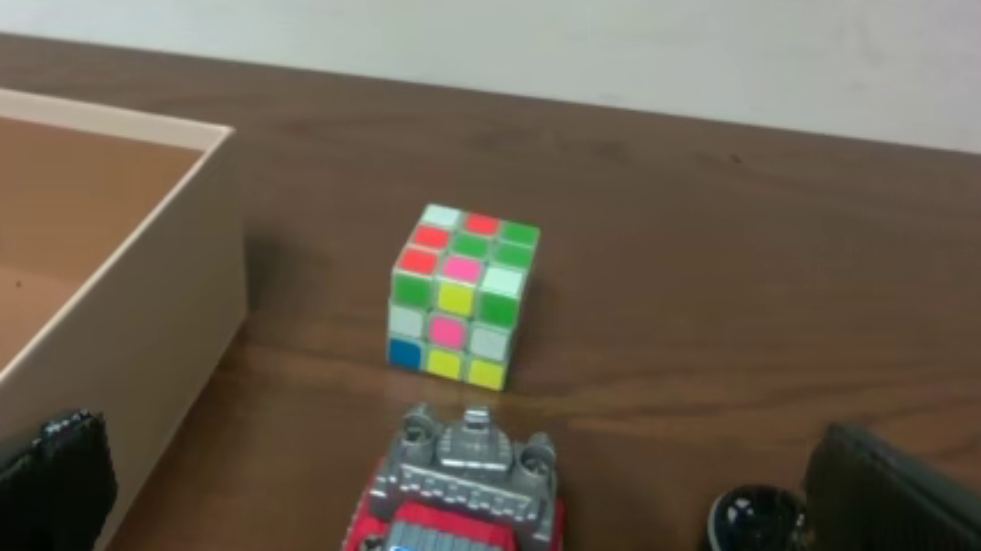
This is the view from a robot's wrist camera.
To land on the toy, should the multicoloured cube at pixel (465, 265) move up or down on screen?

down

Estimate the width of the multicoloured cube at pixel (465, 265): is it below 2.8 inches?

yes

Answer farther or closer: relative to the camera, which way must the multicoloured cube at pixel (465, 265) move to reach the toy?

closer

